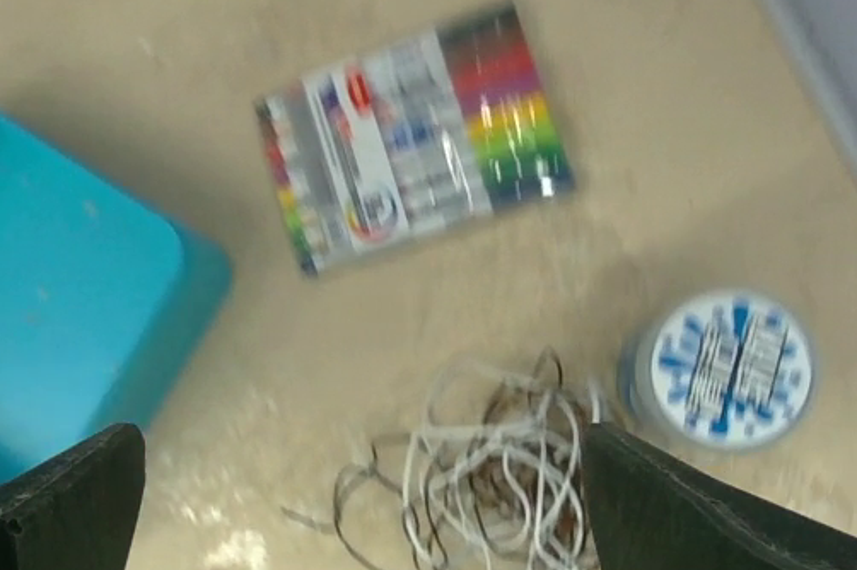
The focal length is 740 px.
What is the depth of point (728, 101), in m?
0.357
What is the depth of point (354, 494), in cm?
37.6
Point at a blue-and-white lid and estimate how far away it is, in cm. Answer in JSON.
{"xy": [734, 367], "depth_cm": 28.3}
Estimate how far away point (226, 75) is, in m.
0.401
